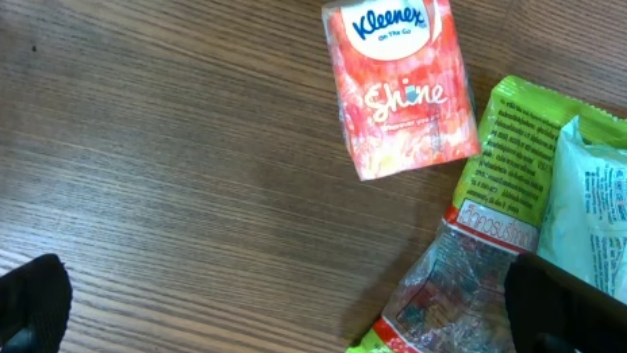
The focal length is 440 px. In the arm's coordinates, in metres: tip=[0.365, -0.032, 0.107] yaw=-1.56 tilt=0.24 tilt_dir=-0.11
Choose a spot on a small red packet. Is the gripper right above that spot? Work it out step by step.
Small red packet: pixel (407, 119)
Spot straight below the gripper: (281, 137)
Error right in the image ≈ 0.051 m
Error up in the image ≈ 0.016 m
Image right, in the arm's axes = (cos(yaw), sin(yaw)) = (cos(-1.56), sin(-1.56)) = (0.011, -1.000)
Image up, in the arm's axes = (-sin(yaw), cos(yaw)) = (1.000, 0.011)
Move = error right × image right + error up × image up = 0.051 × (0.011, -1.000) + 0.016 × (1.000, 0.011) = (0.017, -0.051) m
New position = tip + move = (0.365, -0.032) + (0.017, -0.051) = (0.382, -0.083) m
Distance to move = √(0.017² + (-0.051)²) = 0.054 m
Lined up (within 0.02 m)? 0.054 ≥ 0.02, so no
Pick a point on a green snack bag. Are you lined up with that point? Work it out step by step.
Green snack bag: pixel (441, 325)
Spot straight below the gripper: (281, 137)
Error right in the image ≈ 0.079 m
Error up in the image ≈ -0.090 m
Image right, in the arm's axes = (cos(yaw), sin(yaw)) = (cos(-1.56), sin(-1.56)) = (0.011, -1.000)
Image up, in the arm's axes = (-sin(yaw), cos(yaw)) = (1.000, 0.011)
Move = error right × image right + error up × image up = 0.079 × (0.011, -1.000) + (-0.090) × (1.000, 0.011) = (-0.089, -0.080) m
New position = tip + move = (0.365, -0.032) + (-0.089, -0.080) = (0.276, -0.112) m
Distance to move = √((-0.089)² + (-0.080)²) = 0.120 m
Lined up (within 0.02 m)? 0.120 ≥ 0.02, so no
